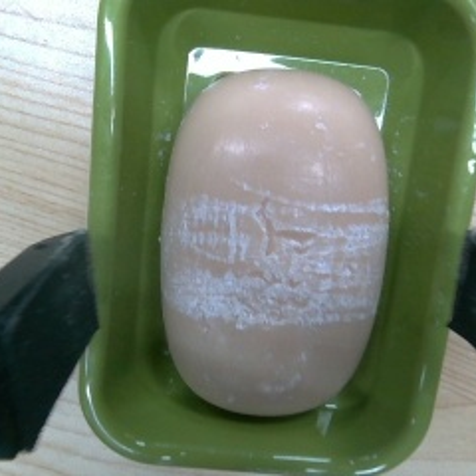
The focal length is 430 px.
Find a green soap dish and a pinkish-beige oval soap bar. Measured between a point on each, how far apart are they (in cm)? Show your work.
Green soap dish: at (411, 50), depth ~ 10.4 cm
Pinkish-beige oval soap bar: at (276, 217), depth ~ 8.7 cm
Gap across the image ~ 5.3 cm
Depth gap = 10.4 - 8.7 = 1.7 cm
Distance = sqrt(gap across the image**2 + depth gap**2) = sqrt(5.3**2 + 1.7**2) = 5.6 cm
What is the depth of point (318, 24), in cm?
10.4
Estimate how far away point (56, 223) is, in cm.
13.9
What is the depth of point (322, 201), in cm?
8.7
